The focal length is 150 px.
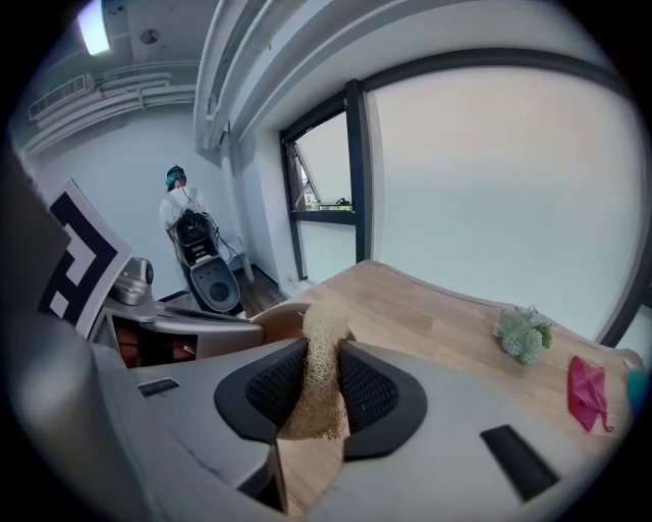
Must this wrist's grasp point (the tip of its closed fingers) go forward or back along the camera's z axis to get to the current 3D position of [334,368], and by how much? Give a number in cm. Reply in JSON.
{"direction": "back", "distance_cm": 1.9}

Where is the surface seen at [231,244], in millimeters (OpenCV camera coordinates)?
(-1132, -177, 1651)

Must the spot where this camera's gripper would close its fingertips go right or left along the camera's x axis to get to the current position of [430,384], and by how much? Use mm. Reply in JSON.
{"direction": "right", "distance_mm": 48}

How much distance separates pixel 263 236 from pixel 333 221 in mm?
889

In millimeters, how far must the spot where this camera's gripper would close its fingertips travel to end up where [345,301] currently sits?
358

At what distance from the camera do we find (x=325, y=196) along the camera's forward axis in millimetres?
1578

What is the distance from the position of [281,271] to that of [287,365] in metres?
1.662

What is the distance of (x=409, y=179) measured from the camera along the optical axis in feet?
2.409

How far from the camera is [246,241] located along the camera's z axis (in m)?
2.141

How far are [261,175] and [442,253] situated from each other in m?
1.553

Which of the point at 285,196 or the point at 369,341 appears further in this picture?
the point at 285,196

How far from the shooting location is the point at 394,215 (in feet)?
2.849

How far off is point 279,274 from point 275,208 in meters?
0.711

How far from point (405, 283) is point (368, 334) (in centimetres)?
26.5

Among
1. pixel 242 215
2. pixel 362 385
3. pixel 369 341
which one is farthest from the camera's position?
pixel 242 215

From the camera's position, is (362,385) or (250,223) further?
(250,223)

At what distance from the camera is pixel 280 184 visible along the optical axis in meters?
1.408

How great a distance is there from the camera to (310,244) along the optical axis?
5.169ft

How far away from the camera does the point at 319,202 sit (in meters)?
1.690

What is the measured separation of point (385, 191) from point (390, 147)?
0.863 feet

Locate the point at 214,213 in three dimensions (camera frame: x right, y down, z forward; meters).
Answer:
(-1.529, -0.618, 1.769)

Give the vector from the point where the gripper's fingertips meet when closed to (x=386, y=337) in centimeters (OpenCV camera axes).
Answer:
(14.2, 12.6, 20.7)

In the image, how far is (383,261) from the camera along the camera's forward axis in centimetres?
103.5

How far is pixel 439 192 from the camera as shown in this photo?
637mm

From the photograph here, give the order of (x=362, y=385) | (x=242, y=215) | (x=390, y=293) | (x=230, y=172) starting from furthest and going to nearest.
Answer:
(x=242, y=215)
(x=230, y=172)
(x=390, y=293)
(x=362, y=385)

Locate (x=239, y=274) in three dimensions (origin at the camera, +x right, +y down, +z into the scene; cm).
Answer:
(-140.7, 25.4, 227.9)

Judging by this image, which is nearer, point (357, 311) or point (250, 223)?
point (357, 311)
